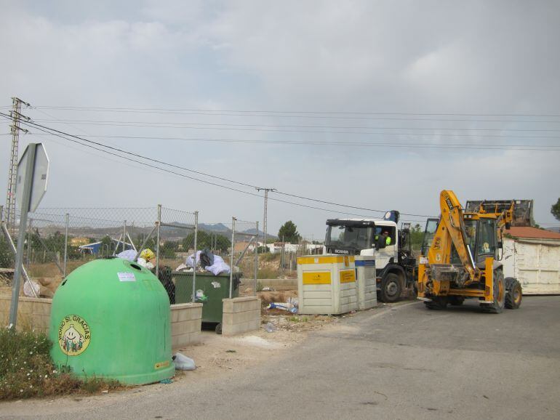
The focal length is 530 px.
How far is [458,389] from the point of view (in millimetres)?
6715

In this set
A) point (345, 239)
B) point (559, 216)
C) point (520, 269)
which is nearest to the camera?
point (345, 239)

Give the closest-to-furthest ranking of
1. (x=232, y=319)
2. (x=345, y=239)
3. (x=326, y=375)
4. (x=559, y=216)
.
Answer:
(x=326, y=375)
(x=232, y=319)
(x=345, y=239)
(x=559, y=216)

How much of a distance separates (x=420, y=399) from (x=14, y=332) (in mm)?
4876

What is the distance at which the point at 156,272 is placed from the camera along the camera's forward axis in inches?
362

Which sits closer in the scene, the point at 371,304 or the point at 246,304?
the point at 246,304

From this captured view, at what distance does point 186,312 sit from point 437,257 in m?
9.27

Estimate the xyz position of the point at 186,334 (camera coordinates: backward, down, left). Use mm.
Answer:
(-8805, 2062, 1545)

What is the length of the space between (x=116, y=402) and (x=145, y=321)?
972mm

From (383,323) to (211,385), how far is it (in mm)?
7339

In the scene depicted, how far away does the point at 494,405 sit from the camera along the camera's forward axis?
605 centimetres

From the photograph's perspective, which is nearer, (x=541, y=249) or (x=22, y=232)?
(x=22, y=232)

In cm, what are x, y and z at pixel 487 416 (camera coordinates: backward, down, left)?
(-559, 217, -218)

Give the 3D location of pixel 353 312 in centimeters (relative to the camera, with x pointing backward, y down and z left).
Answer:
(-1517, 293, -210)

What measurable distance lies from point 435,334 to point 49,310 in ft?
25.4

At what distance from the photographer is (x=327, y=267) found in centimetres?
1422

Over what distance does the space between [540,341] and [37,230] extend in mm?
10519

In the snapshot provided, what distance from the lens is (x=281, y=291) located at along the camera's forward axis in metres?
19.5

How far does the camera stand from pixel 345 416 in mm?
5465

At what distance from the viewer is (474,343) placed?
10.4 m

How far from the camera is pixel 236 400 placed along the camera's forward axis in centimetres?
599

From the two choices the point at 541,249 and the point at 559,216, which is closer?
the point at 541,249

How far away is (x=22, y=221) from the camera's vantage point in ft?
21.6
